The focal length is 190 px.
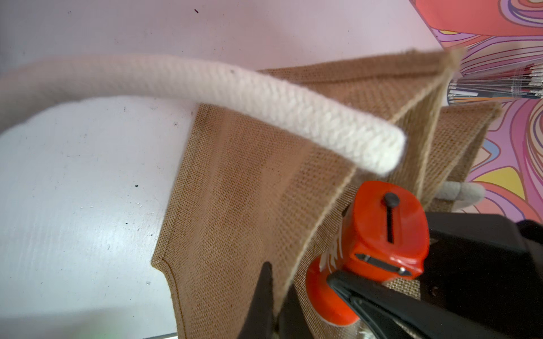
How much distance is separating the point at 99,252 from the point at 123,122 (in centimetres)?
14.4

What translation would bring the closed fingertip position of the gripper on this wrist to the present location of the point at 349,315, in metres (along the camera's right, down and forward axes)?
(0.047, 0.035, 0.020)

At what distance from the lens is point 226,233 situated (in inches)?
5.97

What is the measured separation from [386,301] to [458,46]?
31.66 inches

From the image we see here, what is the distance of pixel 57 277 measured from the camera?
0.669 ft

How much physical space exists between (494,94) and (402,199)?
2.420 feet

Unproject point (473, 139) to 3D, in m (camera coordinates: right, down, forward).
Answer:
(0.141, -0.017, 0.131)

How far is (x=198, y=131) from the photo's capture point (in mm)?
240

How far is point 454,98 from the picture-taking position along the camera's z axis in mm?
599

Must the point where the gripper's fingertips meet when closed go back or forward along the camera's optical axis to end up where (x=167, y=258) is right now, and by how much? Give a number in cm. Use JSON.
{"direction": "forward", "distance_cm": 13.3}

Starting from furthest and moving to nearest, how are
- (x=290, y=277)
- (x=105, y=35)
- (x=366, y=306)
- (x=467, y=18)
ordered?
(x=467, y=18) > (x=105, y=35) > (x=366, y=306) > (x=290, y=277)

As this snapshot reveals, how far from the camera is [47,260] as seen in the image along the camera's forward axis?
0.199m

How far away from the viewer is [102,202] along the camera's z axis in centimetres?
21.5

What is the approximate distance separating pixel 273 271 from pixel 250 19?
306mm

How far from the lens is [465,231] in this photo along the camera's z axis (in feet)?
0.326

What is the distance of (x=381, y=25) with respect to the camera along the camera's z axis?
1.330 ft

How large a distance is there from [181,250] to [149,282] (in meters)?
0.090

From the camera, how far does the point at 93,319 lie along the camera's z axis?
223 mm

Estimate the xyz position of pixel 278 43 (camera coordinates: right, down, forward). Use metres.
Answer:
(0.011, -0.179, 0.294)

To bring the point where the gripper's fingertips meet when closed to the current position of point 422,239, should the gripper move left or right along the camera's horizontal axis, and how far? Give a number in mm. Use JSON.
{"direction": "right", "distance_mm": 64}

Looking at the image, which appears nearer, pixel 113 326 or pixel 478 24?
pixel 113 326

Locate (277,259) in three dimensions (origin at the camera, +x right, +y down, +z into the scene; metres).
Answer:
(0.003, 0.038, 0.083)

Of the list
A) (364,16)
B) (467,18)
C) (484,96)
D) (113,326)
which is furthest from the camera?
(484,96)

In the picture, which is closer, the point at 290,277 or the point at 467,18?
the point at 290,277

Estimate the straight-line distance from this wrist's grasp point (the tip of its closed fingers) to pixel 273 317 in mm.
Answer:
30

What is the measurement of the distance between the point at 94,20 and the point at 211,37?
0.119 meters

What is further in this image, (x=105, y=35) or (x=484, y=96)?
(x=484, y=96)
